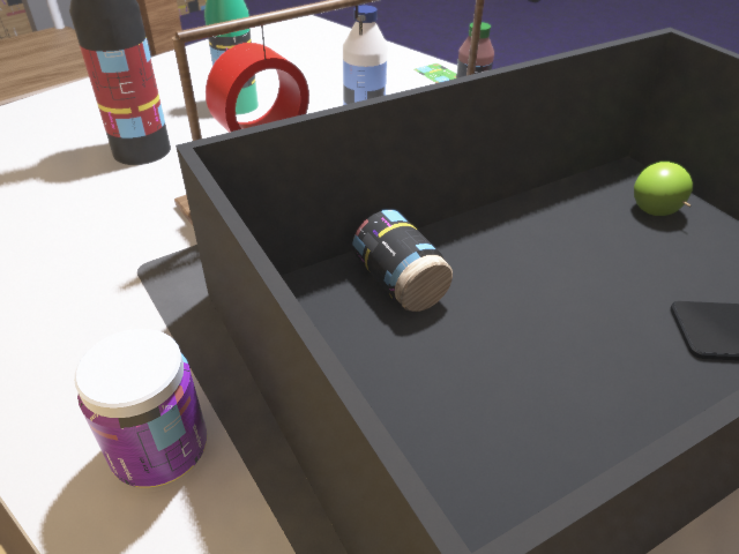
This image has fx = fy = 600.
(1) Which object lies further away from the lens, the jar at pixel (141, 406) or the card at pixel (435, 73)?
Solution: the card
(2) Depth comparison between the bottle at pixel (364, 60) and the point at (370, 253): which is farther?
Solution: the bottle at pixel (364, 60)
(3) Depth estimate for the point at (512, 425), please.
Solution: 497 mm
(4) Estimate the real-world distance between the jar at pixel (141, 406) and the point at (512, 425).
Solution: 288 mm
